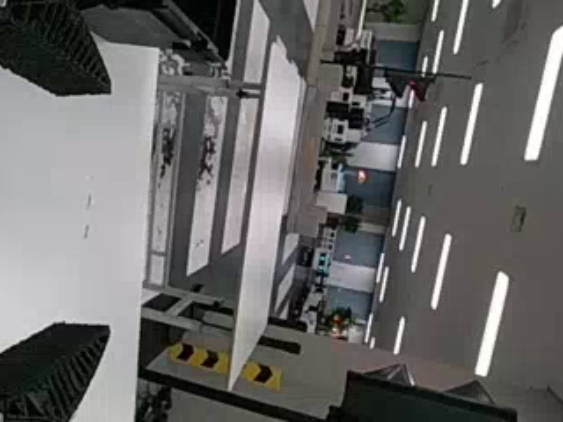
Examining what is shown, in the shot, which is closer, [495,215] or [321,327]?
[495,215]

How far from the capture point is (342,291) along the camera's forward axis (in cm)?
1342.4

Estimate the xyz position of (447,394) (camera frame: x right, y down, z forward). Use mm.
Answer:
(726, 810, 1722)

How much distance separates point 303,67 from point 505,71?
9.023 ft

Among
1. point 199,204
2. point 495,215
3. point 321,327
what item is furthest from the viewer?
point 321,327

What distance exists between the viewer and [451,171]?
7.152 m

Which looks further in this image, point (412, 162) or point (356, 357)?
point (412, 162)

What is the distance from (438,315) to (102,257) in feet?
21.356

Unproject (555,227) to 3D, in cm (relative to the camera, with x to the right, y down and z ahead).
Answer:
(226.6, 13.9, 331.2)

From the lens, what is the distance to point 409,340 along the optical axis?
7807 millimetres

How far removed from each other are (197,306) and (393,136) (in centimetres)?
1116.8

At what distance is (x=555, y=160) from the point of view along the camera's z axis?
3516mm

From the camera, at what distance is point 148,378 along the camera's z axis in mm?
1820

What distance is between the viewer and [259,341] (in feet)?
8.222

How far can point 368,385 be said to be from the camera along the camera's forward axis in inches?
69.46

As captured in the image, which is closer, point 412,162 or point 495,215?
point 495,215

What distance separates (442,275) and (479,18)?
4.665 m

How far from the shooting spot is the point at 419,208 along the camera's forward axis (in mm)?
9375

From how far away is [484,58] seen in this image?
247.46 inches

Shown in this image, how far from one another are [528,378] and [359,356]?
1493 mm

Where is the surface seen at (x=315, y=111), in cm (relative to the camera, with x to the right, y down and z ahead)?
(64.1, -190.9, 736.6)

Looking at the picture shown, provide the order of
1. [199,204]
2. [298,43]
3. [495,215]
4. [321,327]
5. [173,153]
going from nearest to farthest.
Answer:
[173,153], [199,204], [495,215], [298,43], [321,327]

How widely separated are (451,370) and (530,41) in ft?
12.819
